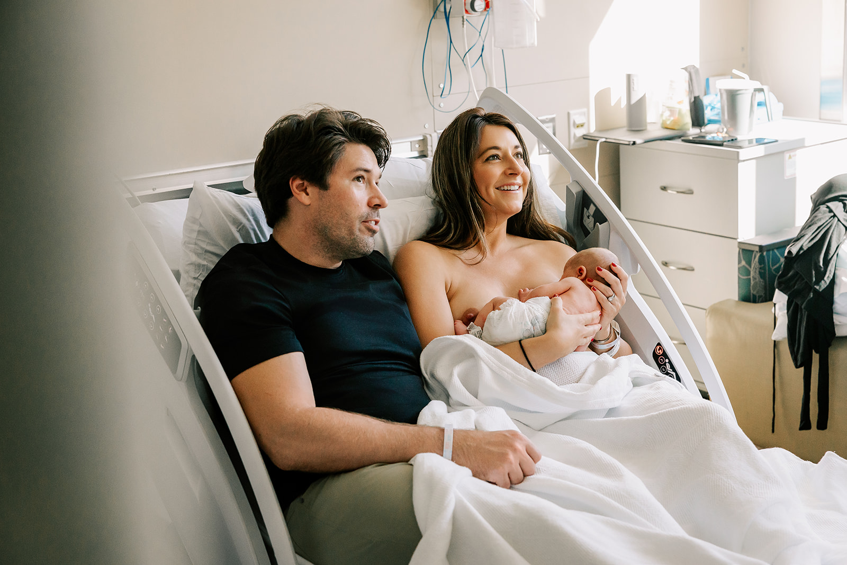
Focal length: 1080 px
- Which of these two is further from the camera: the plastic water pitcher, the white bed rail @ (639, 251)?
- the plastic water pitcher
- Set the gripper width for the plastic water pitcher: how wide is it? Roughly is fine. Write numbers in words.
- sixteen centimetres
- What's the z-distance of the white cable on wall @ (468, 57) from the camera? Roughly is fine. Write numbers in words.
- three hundred sixty-three centimetres
